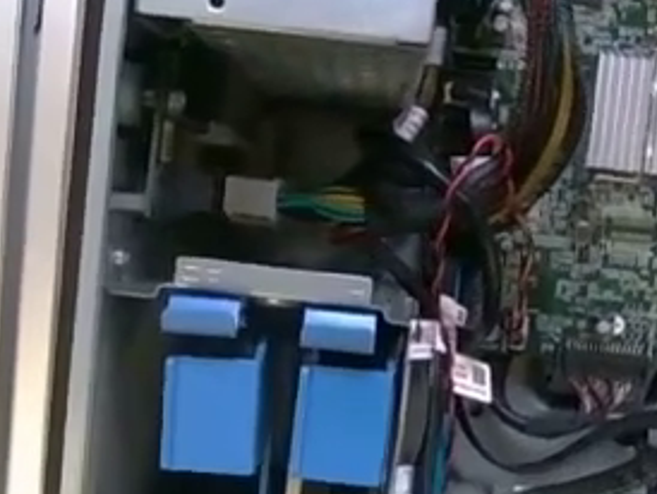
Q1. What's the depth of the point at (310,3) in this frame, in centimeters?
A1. Its depth is about 20.1 cm.

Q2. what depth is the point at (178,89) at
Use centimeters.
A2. Estimated at 22.9 cm.

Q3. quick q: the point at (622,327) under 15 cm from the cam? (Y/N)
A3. N

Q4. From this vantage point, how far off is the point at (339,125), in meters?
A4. 0.341 m or so.

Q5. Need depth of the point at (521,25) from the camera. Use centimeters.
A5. Approximately 34.3 cm.

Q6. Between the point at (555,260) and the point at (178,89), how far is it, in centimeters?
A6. Straight line: 17.1 cm.

